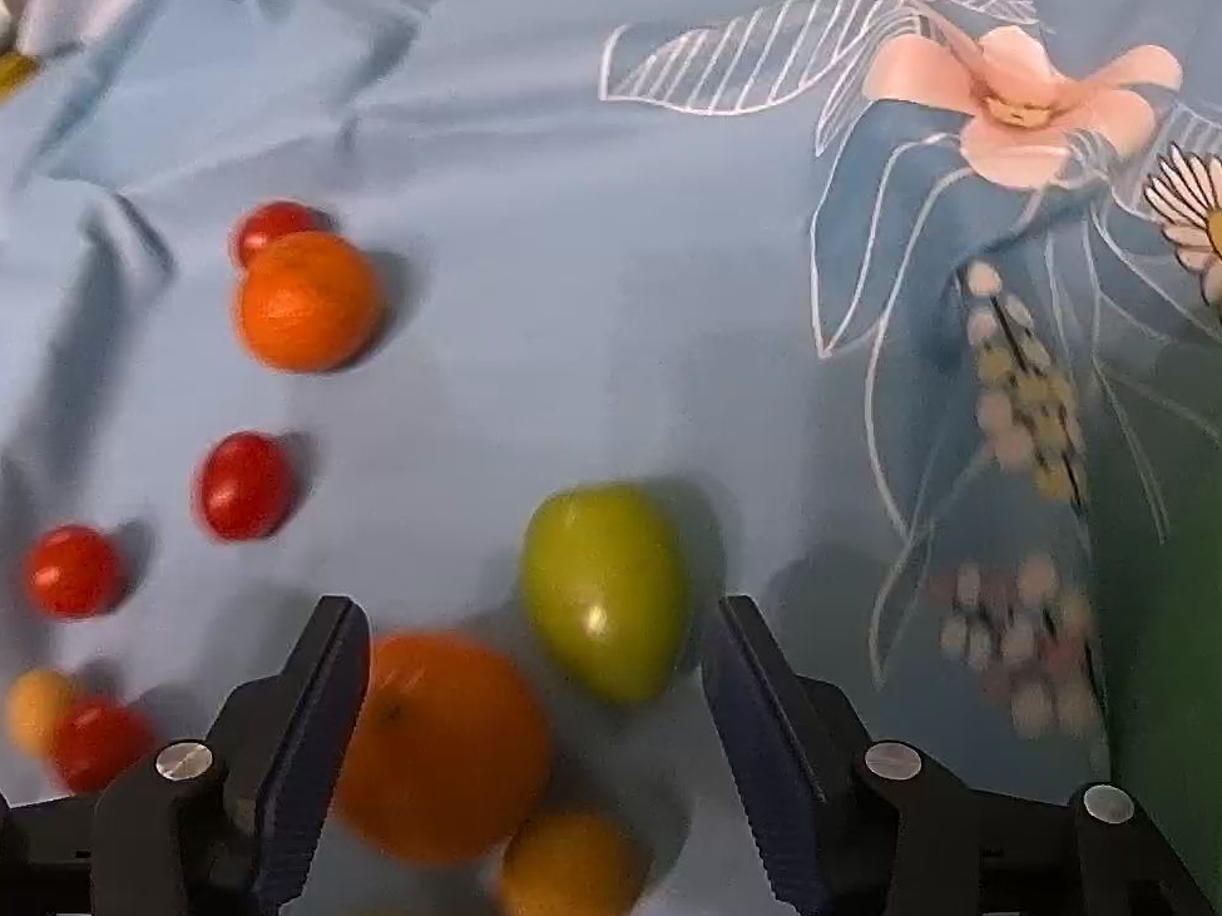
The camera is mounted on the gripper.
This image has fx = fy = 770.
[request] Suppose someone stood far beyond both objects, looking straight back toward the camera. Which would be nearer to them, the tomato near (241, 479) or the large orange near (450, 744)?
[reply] the tomato
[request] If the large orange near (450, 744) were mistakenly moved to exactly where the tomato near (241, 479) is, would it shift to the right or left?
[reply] left
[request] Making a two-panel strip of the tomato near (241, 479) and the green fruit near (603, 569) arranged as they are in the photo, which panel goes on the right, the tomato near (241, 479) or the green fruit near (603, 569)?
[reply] the green fruit
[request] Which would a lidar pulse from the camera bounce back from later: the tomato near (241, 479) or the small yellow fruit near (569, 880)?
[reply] the tomato
